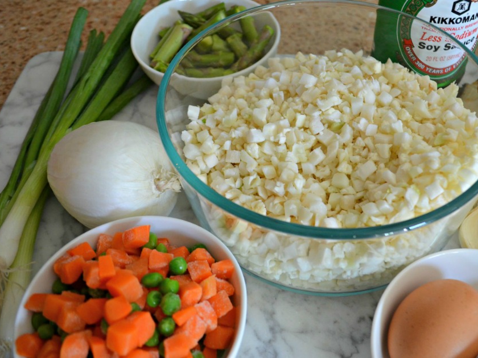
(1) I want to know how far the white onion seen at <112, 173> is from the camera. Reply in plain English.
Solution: 427 millimetres or so.
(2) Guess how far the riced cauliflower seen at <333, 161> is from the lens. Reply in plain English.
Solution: It's about 424 millimetres away.
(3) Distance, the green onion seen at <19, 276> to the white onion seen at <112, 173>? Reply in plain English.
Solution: Around 88 millimetres.
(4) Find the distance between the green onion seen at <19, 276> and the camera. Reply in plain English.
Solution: 421 millimetres.
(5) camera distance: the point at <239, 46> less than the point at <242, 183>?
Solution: No
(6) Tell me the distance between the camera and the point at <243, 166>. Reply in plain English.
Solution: Roughly 422 millimetres from the viewpoint.
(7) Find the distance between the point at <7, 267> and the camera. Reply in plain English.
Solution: About 422 millimetres from the camera.
